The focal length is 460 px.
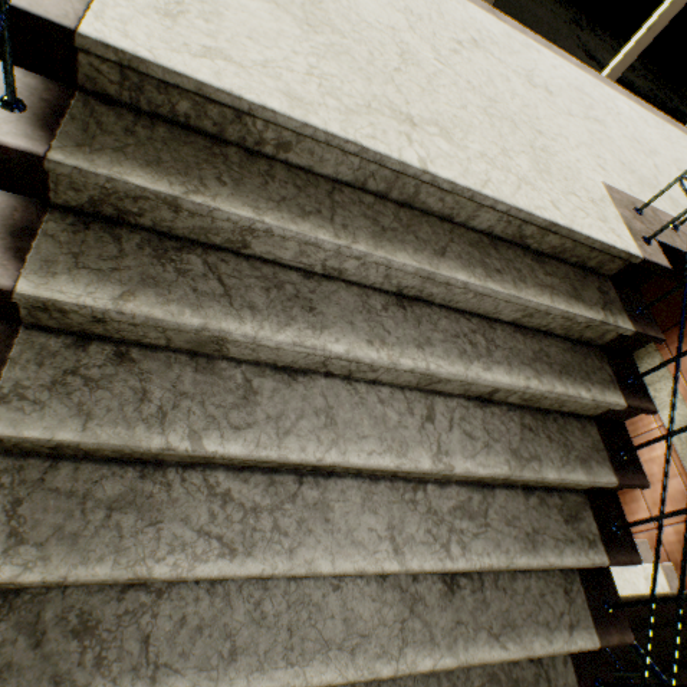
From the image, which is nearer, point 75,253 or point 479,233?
point 75,253

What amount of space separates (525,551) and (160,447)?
1.42 metres

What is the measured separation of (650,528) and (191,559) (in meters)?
5.64

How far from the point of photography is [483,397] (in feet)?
6.14

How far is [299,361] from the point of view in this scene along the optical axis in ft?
5.05

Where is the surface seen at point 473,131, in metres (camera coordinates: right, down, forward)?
(0.56, -0.92, 1.94)

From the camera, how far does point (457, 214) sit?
1790 mm

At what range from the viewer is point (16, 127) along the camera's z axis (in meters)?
1.17

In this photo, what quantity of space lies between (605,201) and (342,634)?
2.20 meters

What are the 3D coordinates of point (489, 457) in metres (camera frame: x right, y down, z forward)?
(0.56, 0.43, 1.73)

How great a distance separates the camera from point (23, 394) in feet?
3.93

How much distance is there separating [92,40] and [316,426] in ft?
4.01

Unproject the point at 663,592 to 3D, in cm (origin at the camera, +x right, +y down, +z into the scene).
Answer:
(308, 240, 434)

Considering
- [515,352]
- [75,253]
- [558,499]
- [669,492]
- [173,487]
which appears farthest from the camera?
[669,492]

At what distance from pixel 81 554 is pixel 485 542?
1331 mm

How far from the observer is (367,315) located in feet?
5.24

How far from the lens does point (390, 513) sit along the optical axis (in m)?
1.64

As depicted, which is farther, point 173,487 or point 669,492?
point 669,492

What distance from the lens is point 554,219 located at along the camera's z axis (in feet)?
6.02

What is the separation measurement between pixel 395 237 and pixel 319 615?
130cm

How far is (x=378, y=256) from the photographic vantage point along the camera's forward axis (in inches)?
59.7

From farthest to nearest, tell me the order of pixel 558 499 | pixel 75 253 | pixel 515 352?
1. pixel 558 499
2. pixel 515 352
3. pixel 75 253

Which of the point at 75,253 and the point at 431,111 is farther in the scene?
the point at 431,111
